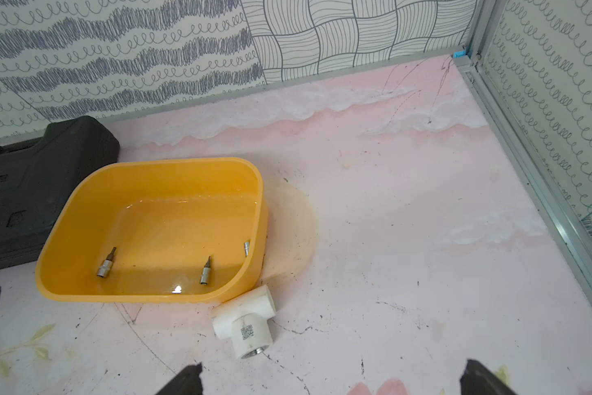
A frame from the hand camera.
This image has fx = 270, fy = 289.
[request] How far does the white pipe fitting sit from the gripper fingertips? Use cm.
[reply] 20.8 cm.
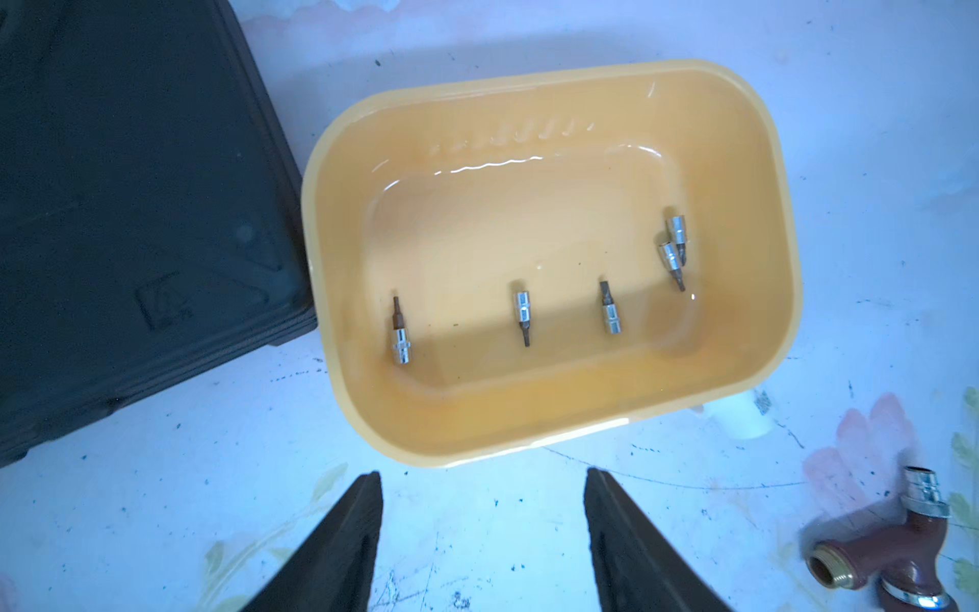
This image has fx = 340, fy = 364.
[request] How far does the brown faucet fitting sit from the gripper fingertips? Use cm.
[reply] 31.4 cm.
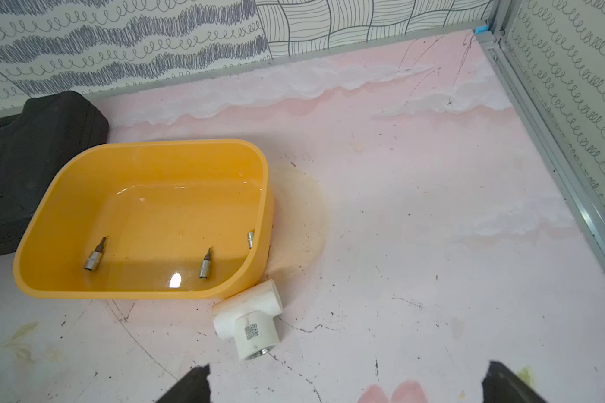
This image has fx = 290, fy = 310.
[request] How far does the white pipe fitting sit from the gripper fingertips? Use cm.
[reply] 20.1 cm.
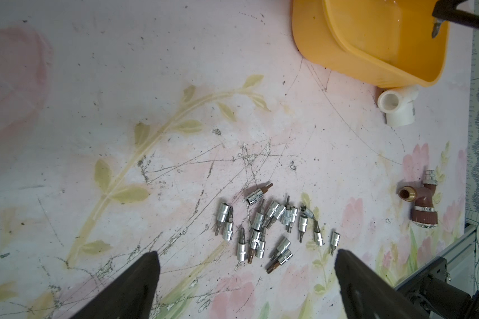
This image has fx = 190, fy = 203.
[request] How far does the brown faucet fitting sit from the gripper fingertips? Use cm.
[reply] 41.8 cm.
